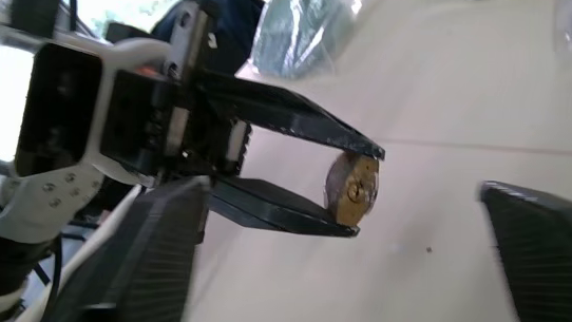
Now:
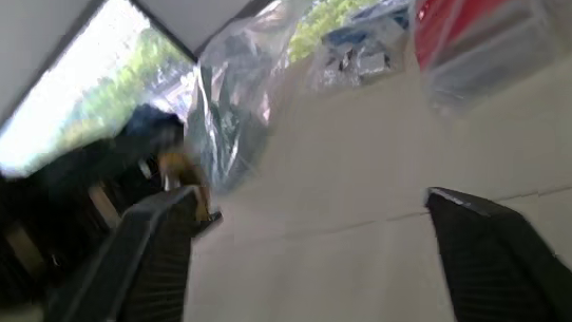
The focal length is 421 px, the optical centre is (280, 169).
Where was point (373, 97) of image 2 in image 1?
[486, 14]
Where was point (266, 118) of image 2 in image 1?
[354, 11]
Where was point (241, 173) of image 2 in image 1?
[316, 63]
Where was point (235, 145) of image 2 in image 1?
[320, 32]
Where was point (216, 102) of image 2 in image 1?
out of view
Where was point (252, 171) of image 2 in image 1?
[328, 64]
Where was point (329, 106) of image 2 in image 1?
[431, 13]
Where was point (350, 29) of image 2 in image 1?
out of view
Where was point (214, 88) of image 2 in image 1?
out of view
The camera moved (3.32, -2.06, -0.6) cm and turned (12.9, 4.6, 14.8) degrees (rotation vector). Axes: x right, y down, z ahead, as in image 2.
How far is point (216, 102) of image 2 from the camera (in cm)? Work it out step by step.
Same point in image 1: out of view, so can't triangulate
Depth by eye ≈ 57.2 cm
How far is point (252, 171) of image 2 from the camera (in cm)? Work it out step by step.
Same point in image 1: (328, 64)
Lens distortion: small
Without the rotation = (328, 64) rotated by (-12.9, -4.6, -14.8) degrees = (278, 156)
Parallax in x = 278 − 252 = 26 px
Pixels from centre = 278 − 280 = -2 px
Depth = (focal length × move right − pixels from centre × move ahead) / parallax = (421 × 3.32 − (-2) × (-0.6)) / 26 = (1397.72 − 1.2) / 26 = 1396.52 / 26 = 53.7 cm
